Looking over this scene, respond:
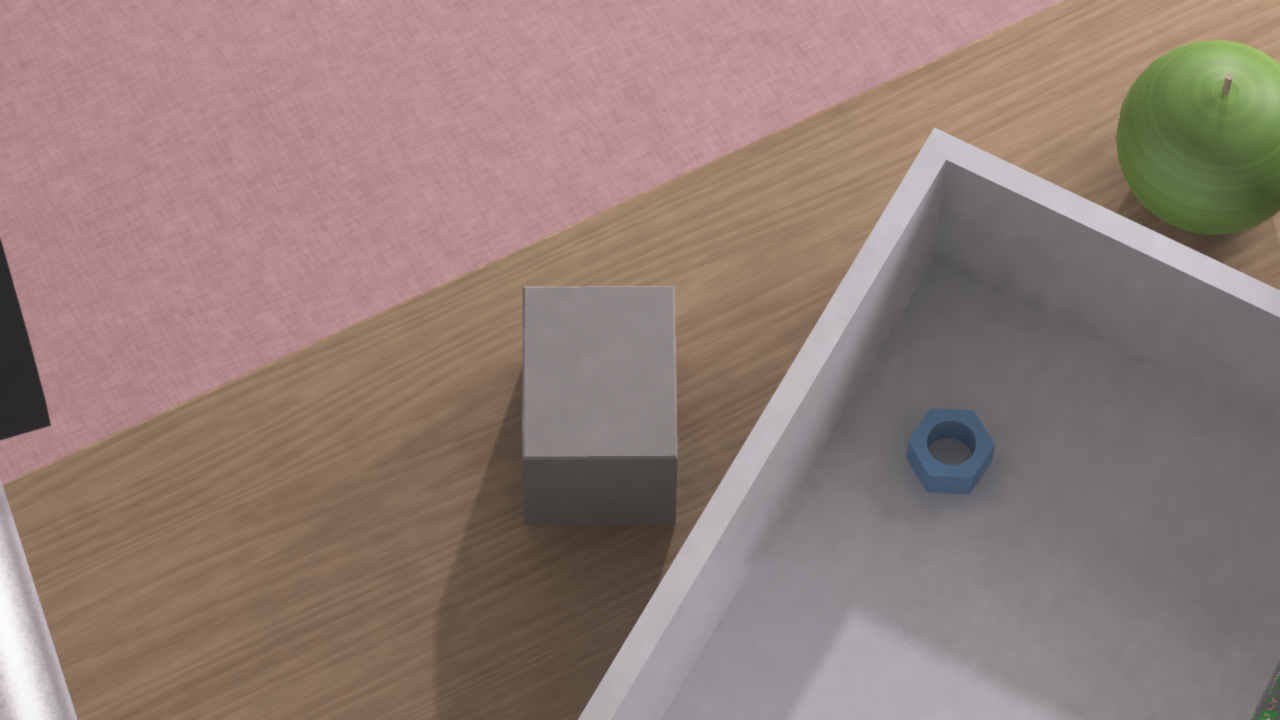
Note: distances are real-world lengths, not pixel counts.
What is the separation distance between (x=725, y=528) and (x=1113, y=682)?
0.15 m

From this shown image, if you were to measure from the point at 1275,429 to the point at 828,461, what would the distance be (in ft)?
0.51

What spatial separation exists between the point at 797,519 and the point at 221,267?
115.7cm

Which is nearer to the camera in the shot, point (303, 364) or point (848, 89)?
point (303, 364)

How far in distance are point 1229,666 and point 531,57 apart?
1265 millimetres

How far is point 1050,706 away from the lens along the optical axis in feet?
4.91

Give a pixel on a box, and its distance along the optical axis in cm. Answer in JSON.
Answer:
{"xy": [599, 405], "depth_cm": 149.2}

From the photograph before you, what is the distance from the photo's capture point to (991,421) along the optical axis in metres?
1.55

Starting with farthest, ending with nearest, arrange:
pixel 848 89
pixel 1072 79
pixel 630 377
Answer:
1. pixel 848 89
2. pixel 1072 79
3. pixel 630 377

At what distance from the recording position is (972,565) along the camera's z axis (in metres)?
1.52

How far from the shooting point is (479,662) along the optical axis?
59.33 inches

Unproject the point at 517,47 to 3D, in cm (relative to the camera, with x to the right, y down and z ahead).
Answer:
(-7.4, -18.9, 271.1)

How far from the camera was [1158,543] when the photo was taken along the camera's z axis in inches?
60.05

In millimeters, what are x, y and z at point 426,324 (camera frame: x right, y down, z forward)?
(-75, -12, 1565)

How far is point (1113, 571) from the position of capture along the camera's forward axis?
152.0cm

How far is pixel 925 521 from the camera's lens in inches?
60.17

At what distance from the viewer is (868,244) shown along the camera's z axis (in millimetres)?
1495
